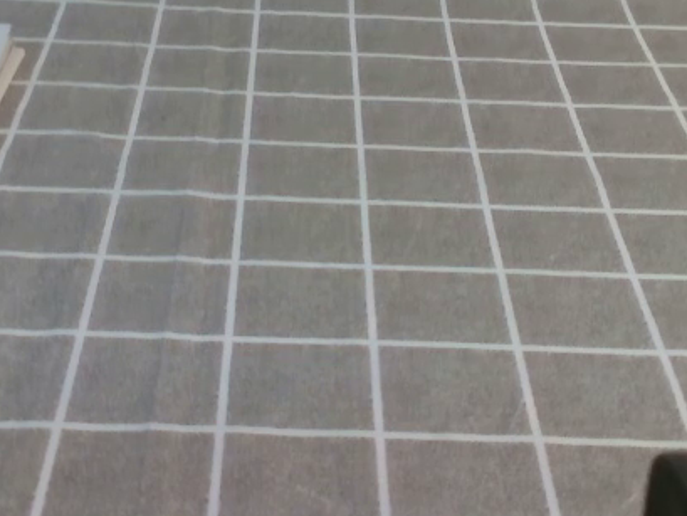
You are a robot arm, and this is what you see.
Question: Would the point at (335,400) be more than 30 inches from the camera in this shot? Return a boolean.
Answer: False

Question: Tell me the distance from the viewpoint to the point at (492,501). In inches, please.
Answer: 11.4 inches

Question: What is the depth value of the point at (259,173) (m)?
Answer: 0.397 metres

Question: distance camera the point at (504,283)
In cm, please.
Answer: 35.9 centimetres

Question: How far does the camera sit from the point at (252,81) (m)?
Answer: 0.448 metres

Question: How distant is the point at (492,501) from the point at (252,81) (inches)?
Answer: 9.1 inches

